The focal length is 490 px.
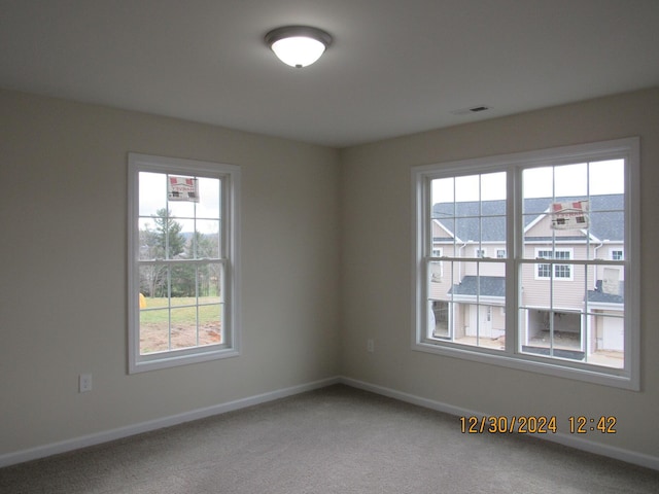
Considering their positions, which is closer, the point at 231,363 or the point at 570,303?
the point at 570,303

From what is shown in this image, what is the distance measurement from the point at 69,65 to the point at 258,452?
2821 mm

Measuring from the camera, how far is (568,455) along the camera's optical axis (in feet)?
11.4

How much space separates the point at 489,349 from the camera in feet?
13.8

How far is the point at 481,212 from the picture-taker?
430 centimetres

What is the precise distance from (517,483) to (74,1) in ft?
11.7

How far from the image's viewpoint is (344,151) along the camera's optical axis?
5.37 metres

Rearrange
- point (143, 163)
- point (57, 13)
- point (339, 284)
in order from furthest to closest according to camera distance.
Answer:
point (339, 284)
point (143, 163)
point (57, 13)

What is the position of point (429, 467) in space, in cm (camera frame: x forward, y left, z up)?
(331, -68, -149)

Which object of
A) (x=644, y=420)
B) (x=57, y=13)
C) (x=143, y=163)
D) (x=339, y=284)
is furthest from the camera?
(x=339, y=284)

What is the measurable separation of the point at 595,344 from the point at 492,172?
5.19 ft

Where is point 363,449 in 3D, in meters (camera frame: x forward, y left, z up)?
(3.61, -0.25, -1.49)

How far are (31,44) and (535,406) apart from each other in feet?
13.5

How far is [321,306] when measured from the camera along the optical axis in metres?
5.26

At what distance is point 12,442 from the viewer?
3.33 meters

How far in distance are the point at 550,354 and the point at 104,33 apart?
373 centimetres

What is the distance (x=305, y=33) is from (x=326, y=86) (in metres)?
0.87

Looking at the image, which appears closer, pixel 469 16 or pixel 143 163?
pixel 469 16

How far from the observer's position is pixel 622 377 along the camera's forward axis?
11.4 feet

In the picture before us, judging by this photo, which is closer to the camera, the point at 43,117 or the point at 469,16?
the point at 469,16

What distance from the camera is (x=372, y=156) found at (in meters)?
5.08

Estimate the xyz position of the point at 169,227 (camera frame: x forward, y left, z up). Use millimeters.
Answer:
(4180, 1361, 162)

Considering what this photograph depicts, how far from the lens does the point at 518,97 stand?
3500 millimetres
